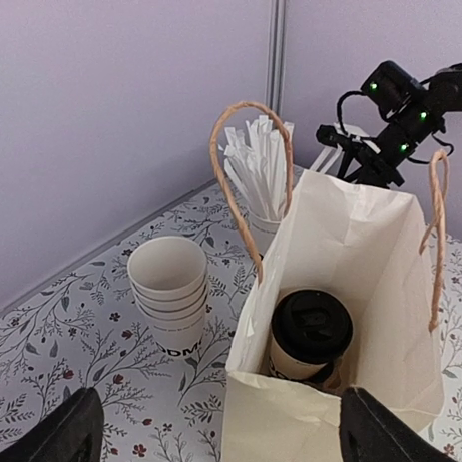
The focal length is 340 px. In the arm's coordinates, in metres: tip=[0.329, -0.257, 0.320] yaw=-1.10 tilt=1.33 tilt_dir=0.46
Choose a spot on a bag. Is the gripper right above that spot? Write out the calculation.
Bag: pixel (358, 241)
Where the gripper would land: below the image
Offset right in the image ~ 0.138 m
Offset up in the image ~ 0.203 m
Image right, in the arm's axes = (cos(yaw), sin(yaw)) = (cos(-1.10), sin(-1.10)) = (0.454, -0.891)
Image up, in the arm's axes = (-sin(yaw), cos(yaw)) = (0.891, 0.454)
Move = offset right * image right + offset up * image up = 0.138 * (0.454, -0.891) + 0.203 * (0.891, 0.454) = (0.244, -0.031) m
Goal = tip + move = (0.329, -0.257) + (0.244, -0.031) = (0.573, -0.288) m
Length of the move = sqrt(0.244**2 + (-0.031)**2) = 0.246 m
Lined up (within 0.02 m)? 0.246 >= 0.02, so no
